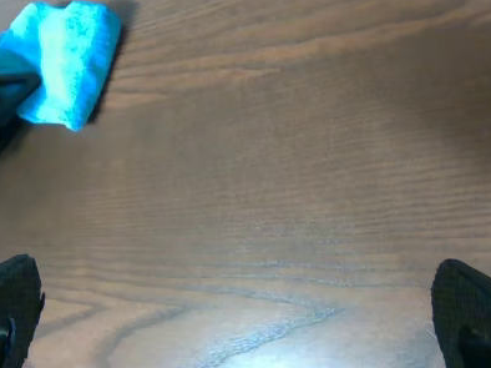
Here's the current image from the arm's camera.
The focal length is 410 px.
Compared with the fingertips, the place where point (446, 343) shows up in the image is lower.
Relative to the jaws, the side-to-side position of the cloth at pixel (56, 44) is 0.18 meters to the left.
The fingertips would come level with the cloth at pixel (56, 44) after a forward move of 0.33 meters.
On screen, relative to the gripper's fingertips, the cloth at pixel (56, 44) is higher.
